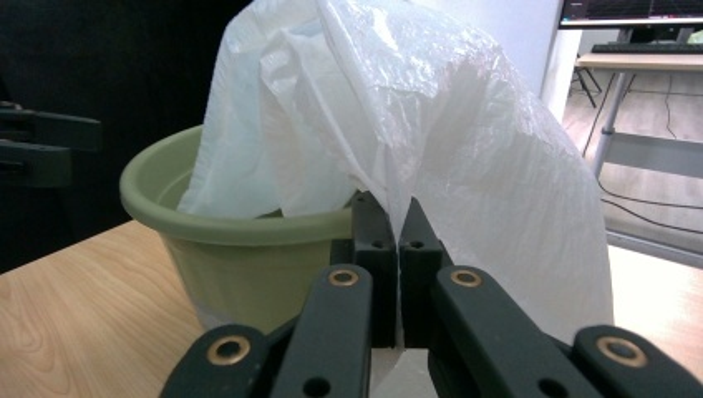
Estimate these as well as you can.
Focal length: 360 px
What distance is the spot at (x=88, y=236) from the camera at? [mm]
Its depth is about 1145 mm.
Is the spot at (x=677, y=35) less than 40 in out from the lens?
no
